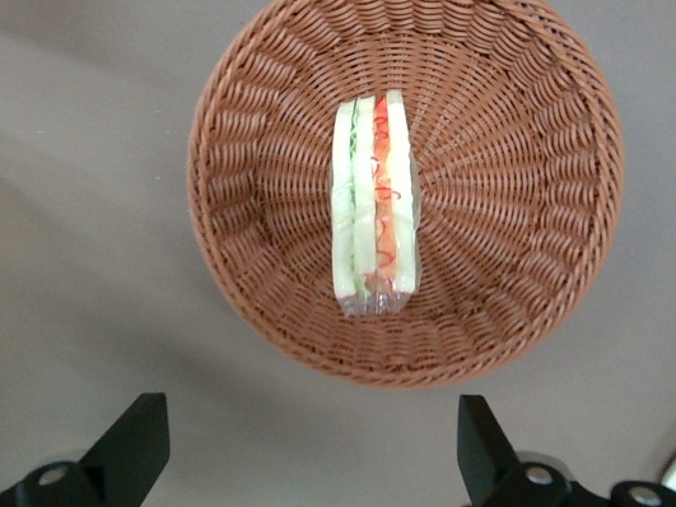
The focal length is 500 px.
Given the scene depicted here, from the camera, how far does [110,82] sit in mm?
392

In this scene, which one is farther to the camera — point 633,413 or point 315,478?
point 315,478

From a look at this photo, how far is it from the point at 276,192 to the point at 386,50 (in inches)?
5.21

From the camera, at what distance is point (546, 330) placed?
0.339 m

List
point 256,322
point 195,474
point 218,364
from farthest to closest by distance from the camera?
point 195,474, point 218,364, point 256,322

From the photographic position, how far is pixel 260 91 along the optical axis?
1.155ft

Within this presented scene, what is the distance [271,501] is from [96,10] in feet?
1.481

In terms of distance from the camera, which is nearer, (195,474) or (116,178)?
(116,178)

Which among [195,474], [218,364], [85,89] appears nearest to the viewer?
[85,89]

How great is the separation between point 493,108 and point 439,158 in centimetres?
5.1

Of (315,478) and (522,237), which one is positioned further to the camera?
(315,478)

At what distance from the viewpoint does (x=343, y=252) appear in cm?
28.2

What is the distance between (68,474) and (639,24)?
40.9 cm

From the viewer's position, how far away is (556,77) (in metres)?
0.307

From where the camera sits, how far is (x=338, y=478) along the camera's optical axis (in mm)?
462

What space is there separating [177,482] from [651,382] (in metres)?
0.438

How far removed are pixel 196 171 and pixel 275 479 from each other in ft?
0.983

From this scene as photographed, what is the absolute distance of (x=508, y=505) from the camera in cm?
9.4

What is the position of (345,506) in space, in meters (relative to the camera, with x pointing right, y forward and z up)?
(0.007, 0.469, -0.238)

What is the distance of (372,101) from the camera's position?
0.333m

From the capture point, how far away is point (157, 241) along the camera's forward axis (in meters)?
0.423

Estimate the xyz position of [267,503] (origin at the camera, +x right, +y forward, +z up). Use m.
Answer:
(-0.067, 0.479, -0.240)

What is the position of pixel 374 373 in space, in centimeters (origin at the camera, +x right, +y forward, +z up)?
(2.8, 36.6, -8.9)
